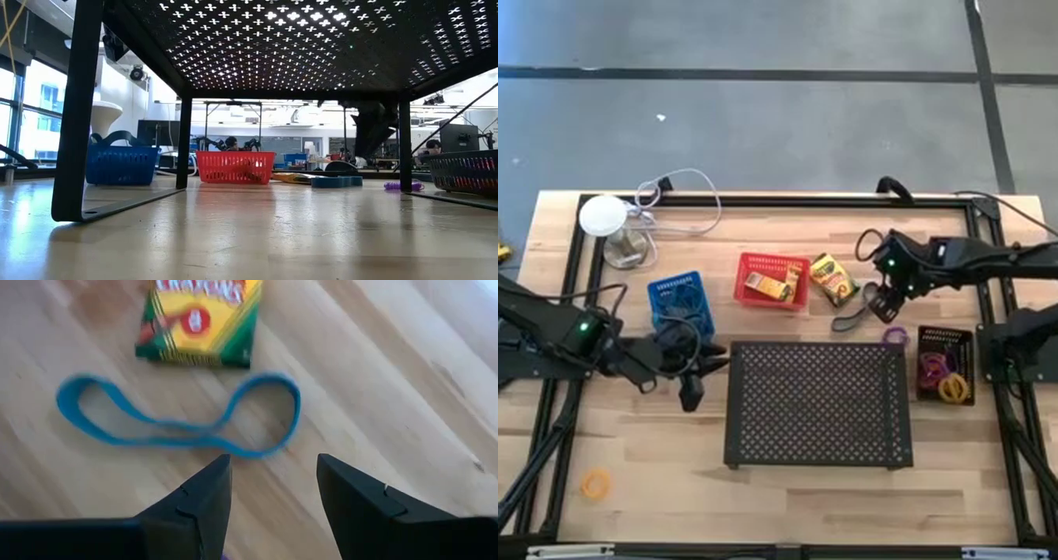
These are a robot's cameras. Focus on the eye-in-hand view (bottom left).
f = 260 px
[INFO] the point at (7, 519) camera distance: 16 centimeters
[INFO] the loose crayon box @ (203, 316) z-depth: 14 centimeters
[INFO] the loose crayon box @ (203, 316) → the point at (28, 473) length: 15 centimeters
